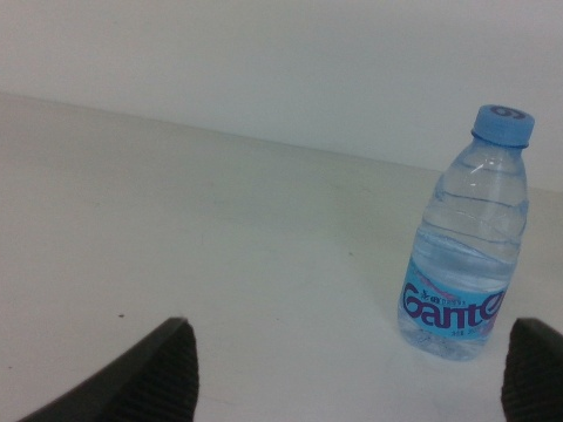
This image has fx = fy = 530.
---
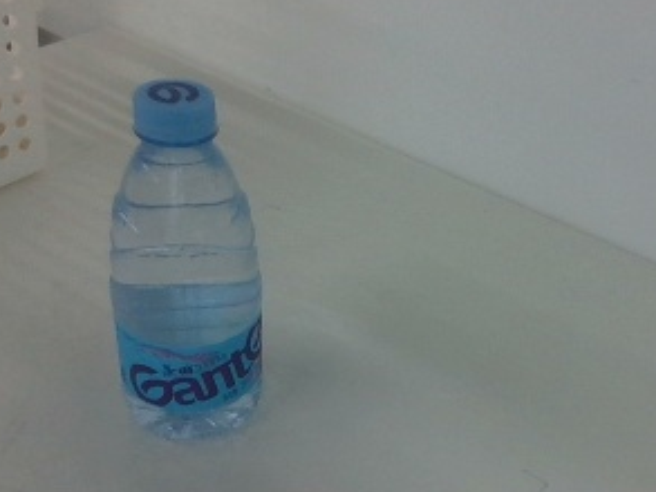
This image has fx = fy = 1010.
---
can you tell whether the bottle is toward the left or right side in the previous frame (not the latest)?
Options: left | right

right

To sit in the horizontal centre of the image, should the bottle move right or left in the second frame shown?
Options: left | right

right

